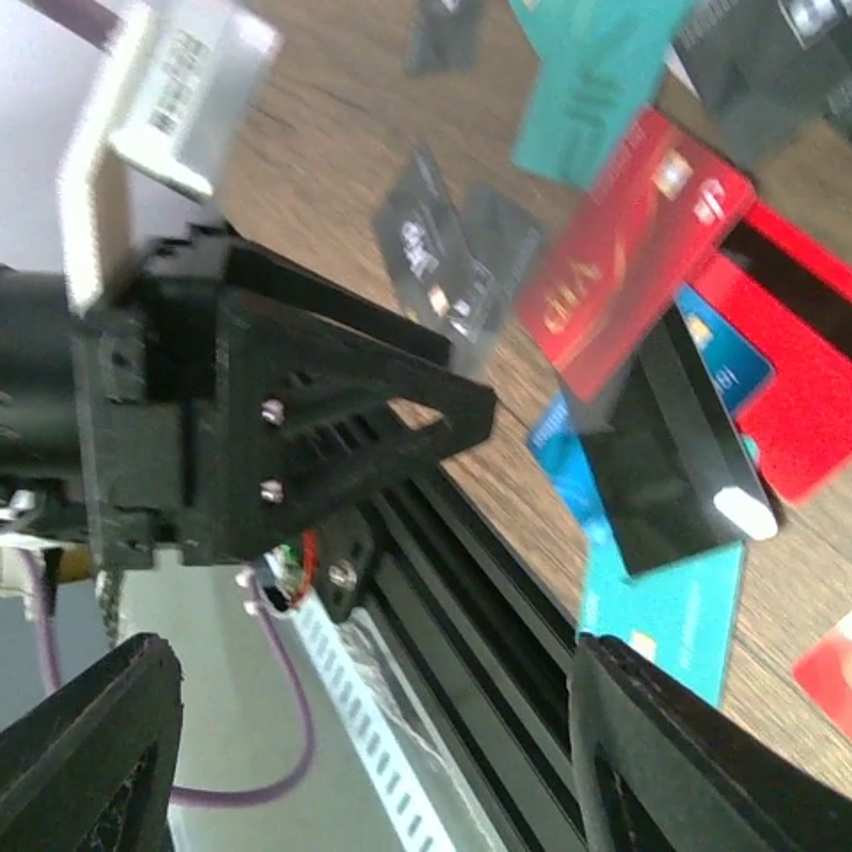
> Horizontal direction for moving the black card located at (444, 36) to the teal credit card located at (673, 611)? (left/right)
right
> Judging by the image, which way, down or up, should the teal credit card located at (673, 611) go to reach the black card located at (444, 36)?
up
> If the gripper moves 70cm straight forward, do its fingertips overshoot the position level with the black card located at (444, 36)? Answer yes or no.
yes
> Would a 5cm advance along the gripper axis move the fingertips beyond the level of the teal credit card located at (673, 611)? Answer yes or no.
no
